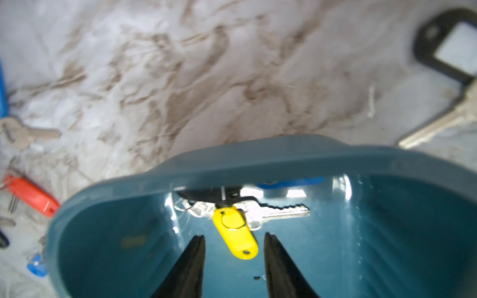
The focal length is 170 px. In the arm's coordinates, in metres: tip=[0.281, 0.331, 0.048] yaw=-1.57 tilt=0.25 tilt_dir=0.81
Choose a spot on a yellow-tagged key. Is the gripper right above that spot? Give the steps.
Yellow-tagged key: at (229, 220)
Where the gripper would land: (242, 215)
Error right in the image ≈ -0.009 m
Error up in the image ≈ -0.005 m
Image right, in the arm's axes = (cos(yaw), sin(yaw)) = (cos(-1.57), sin(-1.57)) = (0.001, -1.000)
Image up, in the arm's axes = (-sin(yaw), cos(yaw)) = (1.000, 0.001)
Move = error right × image right + error up × image up = -0.009 × (0.001, -1.000) + (-0.005) × (1.000, 0.001) = (-0.005, 0.009) m
Goal = tip + move = (0.281, 0.331) + (-0.005, 0.009) = (0.276, 0.340) m
Distance to move = √((-0.005)² + 0.009²) = 0.010 m
Lined up (within 0.02 m)? 0.010 < 0.02, so yes
